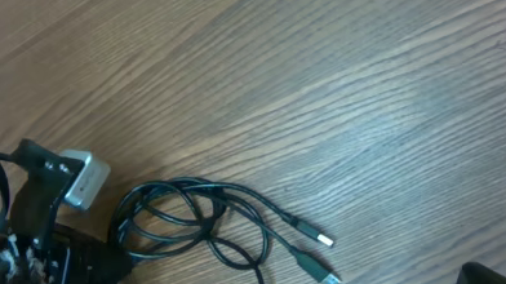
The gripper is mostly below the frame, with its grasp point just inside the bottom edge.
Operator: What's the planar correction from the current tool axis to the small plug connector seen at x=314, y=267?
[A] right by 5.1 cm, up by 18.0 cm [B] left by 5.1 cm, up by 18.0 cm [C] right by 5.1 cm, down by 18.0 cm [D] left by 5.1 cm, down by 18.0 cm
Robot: C
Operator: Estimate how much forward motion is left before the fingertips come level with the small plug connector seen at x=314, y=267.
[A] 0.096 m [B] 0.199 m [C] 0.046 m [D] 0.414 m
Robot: B
